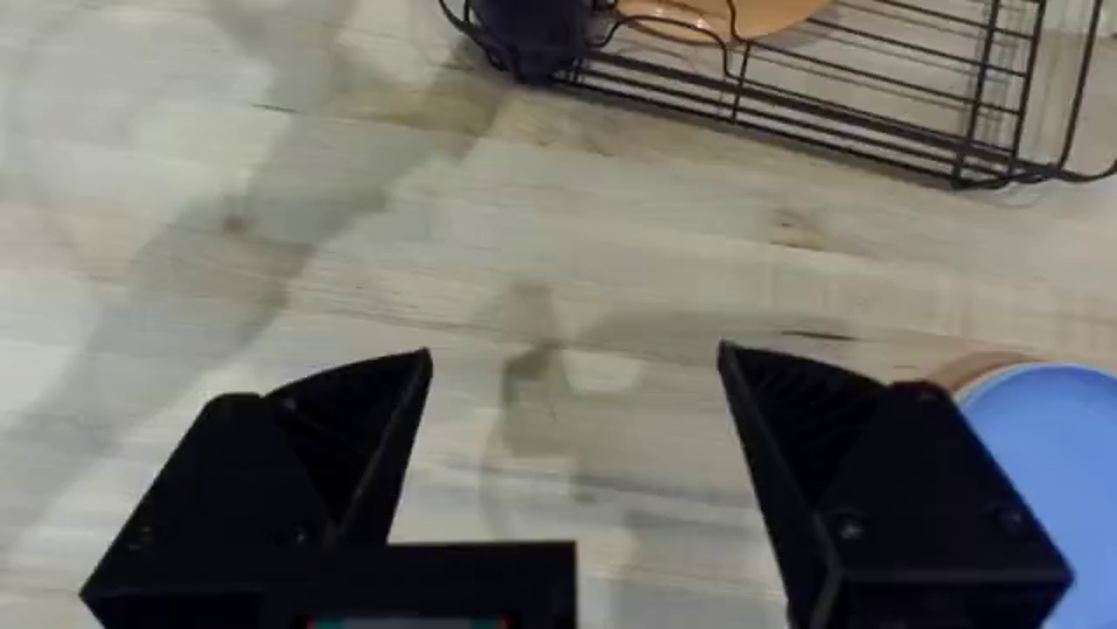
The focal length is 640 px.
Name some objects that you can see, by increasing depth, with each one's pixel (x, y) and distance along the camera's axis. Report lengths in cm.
1. blue plate: [1051, 428]; 42.3 cm
2. black wire dish rack: [962, 93]; 44.9 cm

